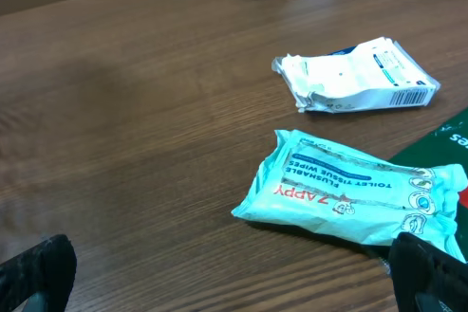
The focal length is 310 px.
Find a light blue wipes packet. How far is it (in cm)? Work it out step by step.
Position in the image: (327, 189)
Opposite edges: (347, 239), (365, 153)
Apparent span = √((365 - 347)² + (239 - 153)²) = 88 px
Actual span ≈ 5.6 cm
Distance from the camera = focal length · actual span / apparent span = 310 · 5.6 / 88 = 19.7 cm
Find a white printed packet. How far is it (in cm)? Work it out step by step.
Position in the image: (365, 78)
Opposite edges: (285, 81), (422, 70)
Apparent span = √((422 - 285)² + (81 - 70)²) = 137 px
Actual span ≈ 11.7 cm
Distance from the camera = focal length · actual span / apparent span = 310 · 11.7 / 137 = 26.5 cm
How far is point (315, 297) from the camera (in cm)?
17.7
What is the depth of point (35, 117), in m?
0.311
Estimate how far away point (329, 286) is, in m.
0.180
